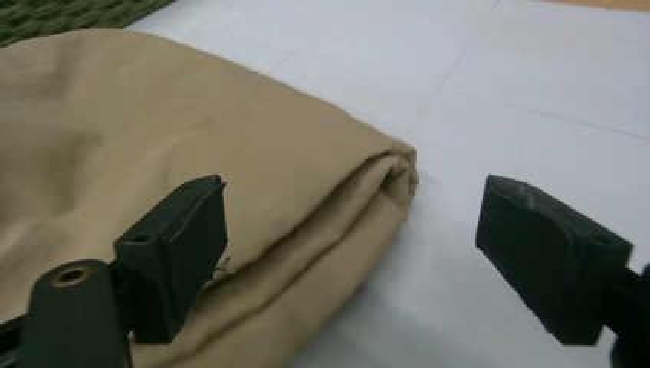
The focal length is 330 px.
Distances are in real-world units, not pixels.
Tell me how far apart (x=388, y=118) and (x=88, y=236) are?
0.574 ft

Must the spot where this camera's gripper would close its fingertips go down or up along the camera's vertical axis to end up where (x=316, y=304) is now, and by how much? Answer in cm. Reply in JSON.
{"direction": "down", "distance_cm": 4.1}

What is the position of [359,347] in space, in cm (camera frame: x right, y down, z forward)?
(1.3, 6.2, 12.7)

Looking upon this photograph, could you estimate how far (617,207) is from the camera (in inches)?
6.02

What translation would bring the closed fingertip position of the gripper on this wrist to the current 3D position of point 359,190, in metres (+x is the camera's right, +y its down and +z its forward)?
(0.006, -0.004, 0.026)

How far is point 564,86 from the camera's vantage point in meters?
0.210

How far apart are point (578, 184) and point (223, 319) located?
6.89 inches

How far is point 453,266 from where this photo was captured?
143 mm

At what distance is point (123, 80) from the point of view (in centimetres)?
21.9

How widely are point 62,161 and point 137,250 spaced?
16.8 centimetres

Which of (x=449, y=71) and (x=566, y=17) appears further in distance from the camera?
(x=566, y=17)

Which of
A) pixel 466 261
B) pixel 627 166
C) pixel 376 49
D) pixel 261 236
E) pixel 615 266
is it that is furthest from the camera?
pixel 376 49

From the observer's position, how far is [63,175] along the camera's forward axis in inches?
7.20

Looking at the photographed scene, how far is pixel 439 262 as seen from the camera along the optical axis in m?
0.145

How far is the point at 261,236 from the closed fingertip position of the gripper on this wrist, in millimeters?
35

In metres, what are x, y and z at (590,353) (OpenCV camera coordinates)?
(0.082, 0.053, 0.102)

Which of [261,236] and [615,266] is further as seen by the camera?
[261,236]

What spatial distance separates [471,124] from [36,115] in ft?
0.849

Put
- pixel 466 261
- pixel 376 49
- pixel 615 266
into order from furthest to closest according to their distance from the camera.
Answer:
pixel 376 49 > pixel 466 261 > pixel 615 266

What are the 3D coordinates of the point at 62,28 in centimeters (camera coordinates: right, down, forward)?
(-23.7, -14.0, 29.9)

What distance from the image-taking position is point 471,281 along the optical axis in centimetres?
13.8

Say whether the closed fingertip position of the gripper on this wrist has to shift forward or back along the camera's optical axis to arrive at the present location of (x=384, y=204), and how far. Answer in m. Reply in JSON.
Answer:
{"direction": "forward", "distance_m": 0.041}

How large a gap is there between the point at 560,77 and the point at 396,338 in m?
0.201

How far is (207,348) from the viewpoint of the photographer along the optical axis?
12.1 cm

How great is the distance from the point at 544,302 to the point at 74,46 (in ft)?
0.979

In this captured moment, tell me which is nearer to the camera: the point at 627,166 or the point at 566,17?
the point at 627,166

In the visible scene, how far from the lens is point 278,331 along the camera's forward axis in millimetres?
124
